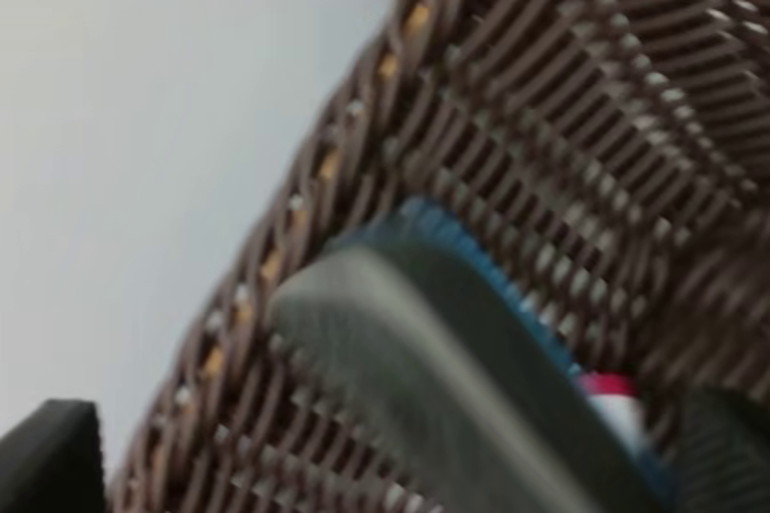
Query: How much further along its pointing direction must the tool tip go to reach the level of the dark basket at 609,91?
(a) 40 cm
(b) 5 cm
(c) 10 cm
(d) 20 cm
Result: c
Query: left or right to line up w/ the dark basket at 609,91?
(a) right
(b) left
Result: a
